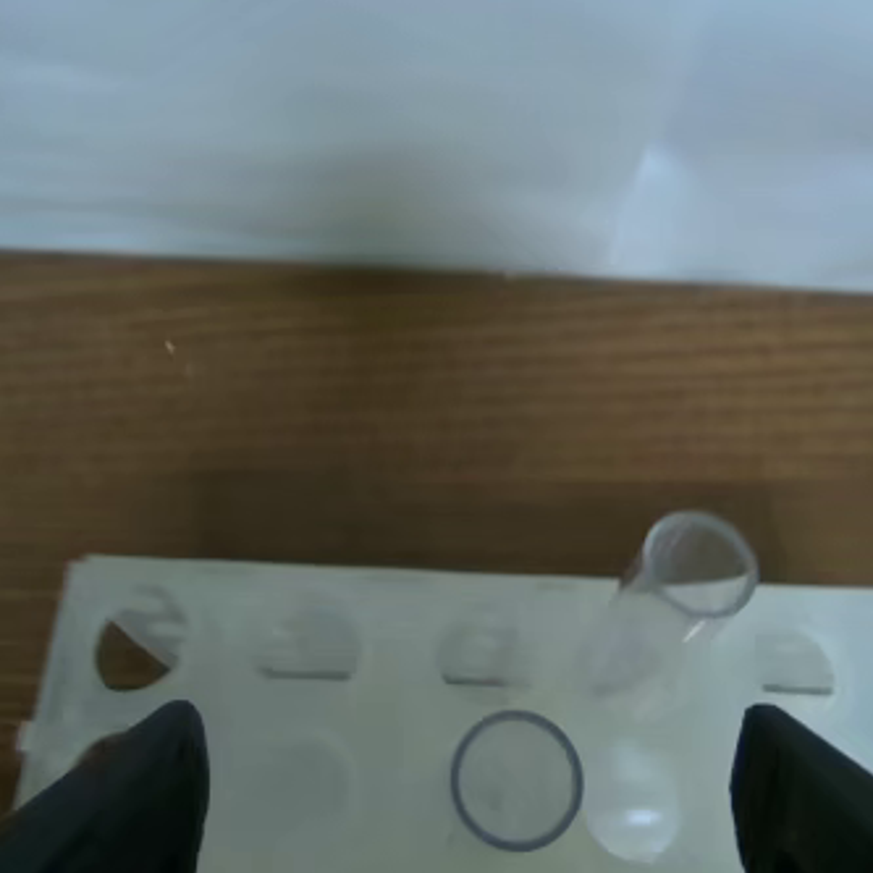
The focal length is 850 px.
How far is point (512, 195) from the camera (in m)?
0.272
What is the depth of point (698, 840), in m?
0.144
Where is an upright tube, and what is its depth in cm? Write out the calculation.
Position in the image: (515, 782)
Endpoints: (515, 711), (515, 850)
Span in the image = 850 - 711 = 139 px
Physical span ≈ 2.3 cm
Depth = focal length × physical span / span in the image = 850 × 2.3 / 139 = 14.1 cm
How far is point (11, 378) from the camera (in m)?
0.276
